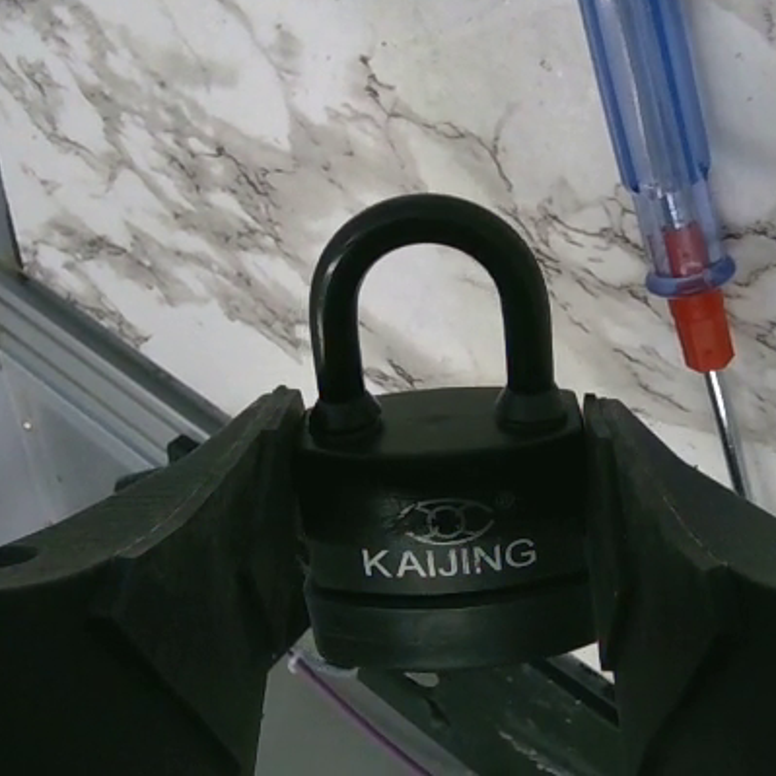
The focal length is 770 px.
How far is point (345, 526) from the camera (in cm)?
13.3
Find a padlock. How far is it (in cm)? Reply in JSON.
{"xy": [438, 494], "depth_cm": 13.0}
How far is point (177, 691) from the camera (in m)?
0.079
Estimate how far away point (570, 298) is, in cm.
24.5
